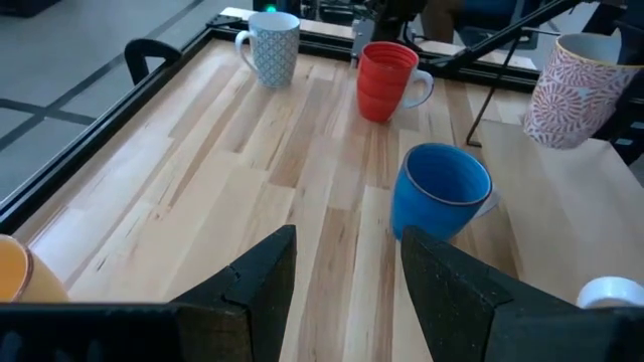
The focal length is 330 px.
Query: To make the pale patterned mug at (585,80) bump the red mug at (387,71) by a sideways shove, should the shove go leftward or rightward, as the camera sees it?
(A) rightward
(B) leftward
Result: B
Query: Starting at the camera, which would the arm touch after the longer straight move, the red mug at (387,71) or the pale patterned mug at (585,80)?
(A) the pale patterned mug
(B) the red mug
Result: B
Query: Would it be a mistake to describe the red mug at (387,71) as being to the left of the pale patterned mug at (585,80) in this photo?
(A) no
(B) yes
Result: A
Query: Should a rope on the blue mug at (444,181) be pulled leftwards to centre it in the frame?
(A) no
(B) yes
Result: B
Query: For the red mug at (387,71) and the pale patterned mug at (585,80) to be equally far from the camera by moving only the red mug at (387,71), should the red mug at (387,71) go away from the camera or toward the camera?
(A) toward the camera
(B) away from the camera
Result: A
